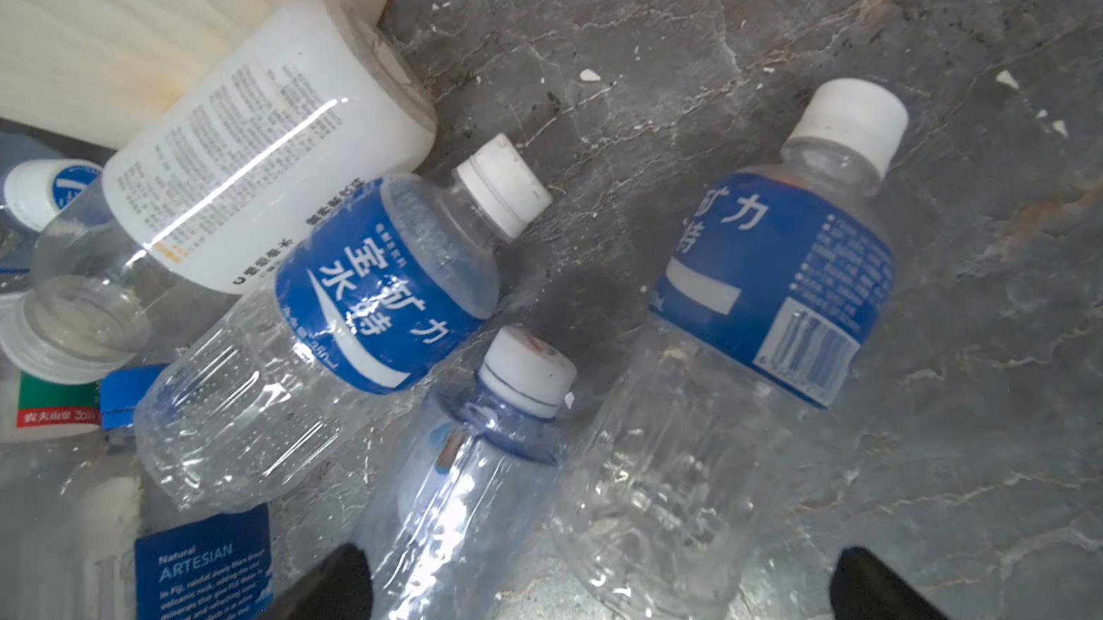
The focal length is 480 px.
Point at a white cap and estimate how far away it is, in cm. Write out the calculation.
Location: (494, 173)
Endpoints: (479, 206), (530, 168)
Size in the image = √((530 - 479)² + (206 - 168)²) = 64 px
Physical size ≈ 2.1 cm
Distance from the camera = focal length · physical size / size in the image = 480 · 2.1 / 64 = 15.8 cm
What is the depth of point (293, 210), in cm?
17.6
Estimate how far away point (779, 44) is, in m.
0.20
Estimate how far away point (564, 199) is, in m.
0.21
